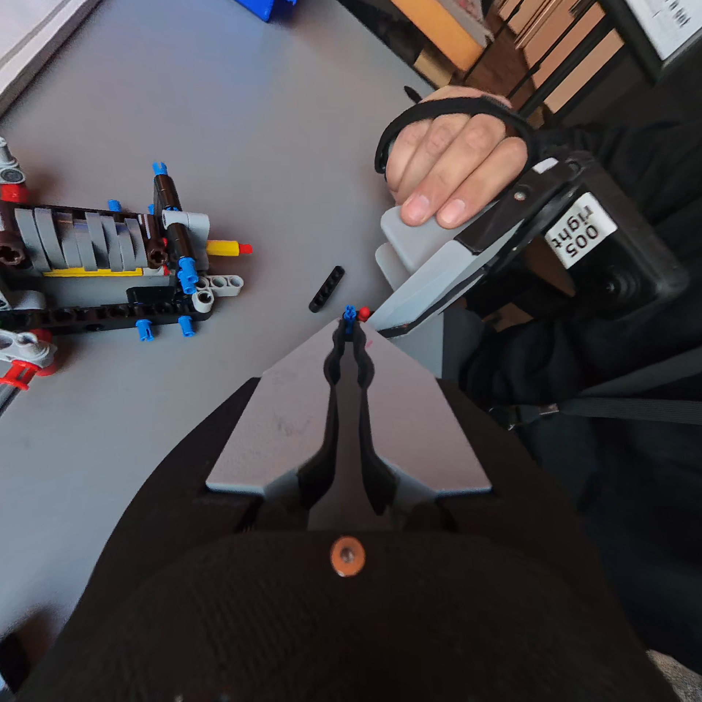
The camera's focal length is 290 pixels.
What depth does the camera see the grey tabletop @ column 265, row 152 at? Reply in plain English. Along the camera's viewing axis, the grey tabletop @ column 265, row 152 is 21.3 cm out.
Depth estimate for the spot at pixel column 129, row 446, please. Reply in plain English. The z-distance from the camera to the spot at pixel column 129, row 446 is 11.4 cm.
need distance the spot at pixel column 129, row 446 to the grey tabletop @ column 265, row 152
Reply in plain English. The 3D distance between the spot at pixel column 129, row 446 and the grey tabletop @ column 265, row 152 comes to 20.7 cm.
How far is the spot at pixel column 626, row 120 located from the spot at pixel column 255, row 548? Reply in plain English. A string stretched from the spot at pixel column 626, row 120 to the spot at pixel column 255, row 548 would measure 134.7 cm.
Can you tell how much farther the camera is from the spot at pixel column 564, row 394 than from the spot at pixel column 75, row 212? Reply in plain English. The camera's distance to the spot at pixel column 564, row 394 is greater than its distance to the spot at pixel column 75, row 212 by 13.8 cm.
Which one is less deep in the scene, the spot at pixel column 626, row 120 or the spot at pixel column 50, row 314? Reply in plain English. For the spot at pixel column 626, row 120 versus the spot at pixel column 50, row 314, closer to the camera is the spot at pixel column 50, row 314.
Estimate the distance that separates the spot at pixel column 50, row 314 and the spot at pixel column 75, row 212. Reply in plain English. The vector from the spot at pixel column 50, row 314 to the spot at pixel column 75, row 212 has a length of 4.8 cm.
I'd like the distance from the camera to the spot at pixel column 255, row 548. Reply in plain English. Along the camera's viewing axis, the spot at pixel column 255, row 548 is 5.1 cm out.
